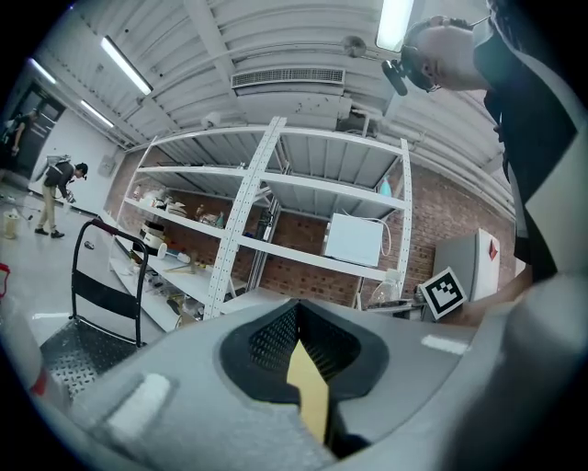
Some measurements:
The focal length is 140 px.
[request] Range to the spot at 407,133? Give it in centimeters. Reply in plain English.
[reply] The depth of the spot at 407,133 is 104.8 cm.
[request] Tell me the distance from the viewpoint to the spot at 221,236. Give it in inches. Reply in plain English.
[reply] The spot at 221,236 appears at a camera distance of 30.2 in.
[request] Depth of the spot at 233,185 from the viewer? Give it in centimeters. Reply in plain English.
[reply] The distance from the camera to the spot at 233,185 is 113.6 cm.
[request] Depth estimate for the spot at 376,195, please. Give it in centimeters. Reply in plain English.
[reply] In camera coordinates, the spot at 376,195 has a depth of 70.7 cm.
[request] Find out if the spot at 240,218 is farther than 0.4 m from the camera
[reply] Yes.
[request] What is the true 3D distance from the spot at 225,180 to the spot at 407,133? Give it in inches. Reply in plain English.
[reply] The segment joining the spot at 225,180 and the spot at 407,133 has a length of 73.9 in.
